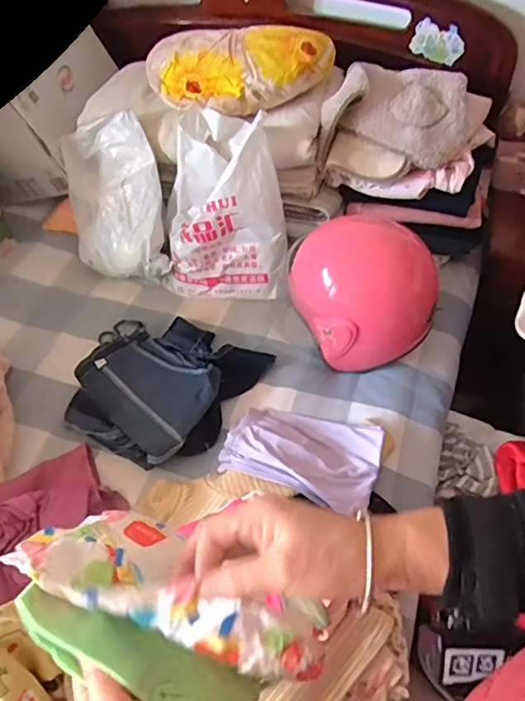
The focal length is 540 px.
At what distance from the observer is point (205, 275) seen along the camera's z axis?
1103 mm

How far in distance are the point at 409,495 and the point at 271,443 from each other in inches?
9.39

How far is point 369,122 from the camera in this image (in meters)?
1.047

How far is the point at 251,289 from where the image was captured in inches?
43.61

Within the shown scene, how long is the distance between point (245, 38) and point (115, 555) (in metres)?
0.980

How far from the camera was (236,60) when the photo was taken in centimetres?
100.8

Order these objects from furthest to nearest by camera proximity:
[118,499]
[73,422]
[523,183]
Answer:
[523,183]
[73,422]
[118,499]

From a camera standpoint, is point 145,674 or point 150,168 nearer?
point 145,674

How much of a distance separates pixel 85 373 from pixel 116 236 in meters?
0.306

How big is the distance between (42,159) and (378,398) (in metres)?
0.918

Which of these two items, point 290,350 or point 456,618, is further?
point 290,350

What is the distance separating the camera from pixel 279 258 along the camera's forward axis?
1064mm

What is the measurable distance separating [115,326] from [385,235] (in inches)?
21.20

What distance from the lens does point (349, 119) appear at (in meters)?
1.070

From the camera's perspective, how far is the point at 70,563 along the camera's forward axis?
368 millimetres

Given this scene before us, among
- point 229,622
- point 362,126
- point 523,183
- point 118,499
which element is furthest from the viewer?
point 523,183

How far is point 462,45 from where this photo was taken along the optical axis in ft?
3.713

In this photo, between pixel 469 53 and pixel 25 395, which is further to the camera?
pixel 469 53

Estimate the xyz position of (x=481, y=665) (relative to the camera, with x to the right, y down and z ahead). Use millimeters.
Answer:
(137, 197, 338)

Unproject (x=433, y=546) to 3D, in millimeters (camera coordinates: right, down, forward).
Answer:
(104, 119, 328)

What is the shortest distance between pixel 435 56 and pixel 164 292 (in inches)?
30.81

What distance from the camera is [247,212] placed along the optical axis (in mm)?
1005

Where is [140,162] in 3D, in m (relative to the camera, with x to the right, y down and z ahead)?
(-0.243, -0.375, 1.077)
